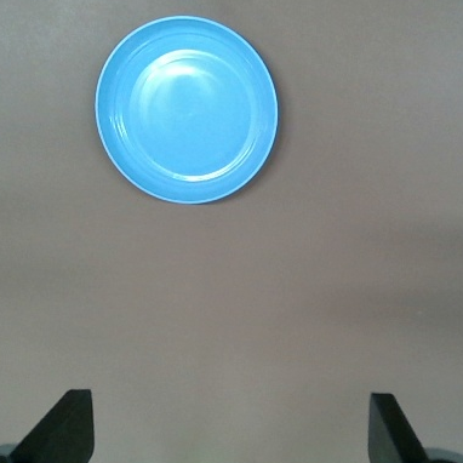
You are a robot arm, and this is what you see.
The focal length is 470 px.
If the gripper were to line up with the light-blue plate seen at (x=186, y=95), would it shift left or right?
The answer is left.
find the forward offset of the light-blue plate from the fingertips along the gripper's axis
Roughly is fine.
Around 379 millimeters forward.
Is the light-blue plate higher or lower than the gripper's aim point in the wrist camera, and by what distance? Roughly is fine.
Moving 168 millimeters up aligns it.
